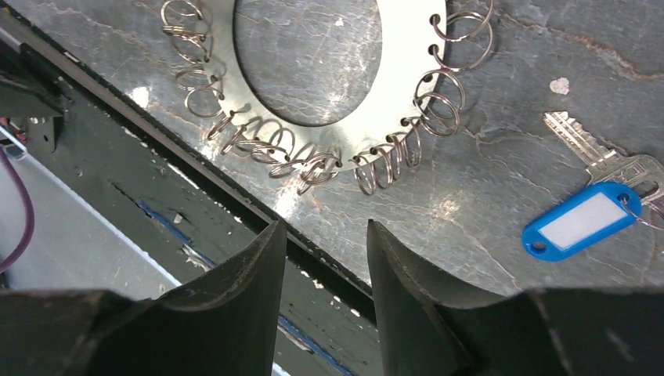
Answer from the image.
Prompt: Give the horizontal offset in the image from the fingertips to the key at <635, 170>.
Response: right by 12.2 centimeters

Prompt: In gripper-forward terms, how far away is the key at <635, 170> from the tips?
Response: approximately 0.7 centimeters

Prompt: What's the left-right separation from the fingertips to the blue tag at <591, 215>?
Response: right by 11.3 centimeters

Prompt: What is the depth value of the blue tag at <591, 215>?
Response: approximately 14.2 centimeters

